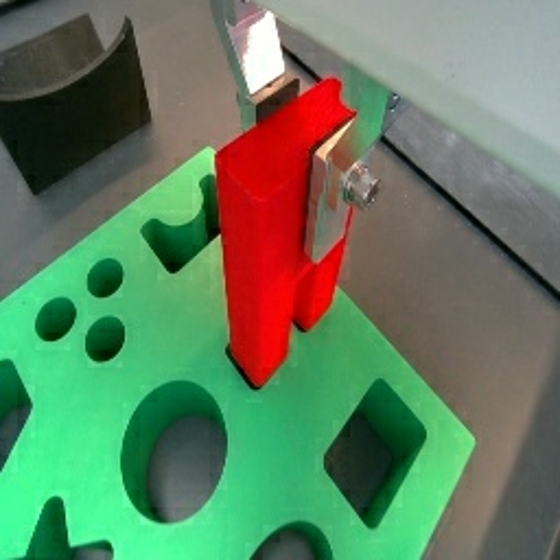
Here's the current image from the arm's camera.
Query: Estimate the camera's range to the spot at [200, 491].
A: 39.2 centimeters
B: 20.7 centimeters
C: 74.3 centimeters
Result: B: 20.7 centimeters
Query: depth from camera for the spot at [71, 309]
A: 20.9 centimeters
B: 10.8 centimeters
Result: A: 20.9 centimeters
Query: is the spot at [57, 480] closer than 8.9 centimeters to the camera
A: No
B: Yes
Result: A: No
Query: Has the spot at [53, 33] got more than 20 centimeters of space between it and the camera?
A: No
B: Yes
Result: B: Yes
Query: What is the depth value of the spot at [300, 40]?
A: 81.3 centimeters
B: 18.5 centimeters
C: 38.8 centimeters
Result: C: 38.8 centimeters
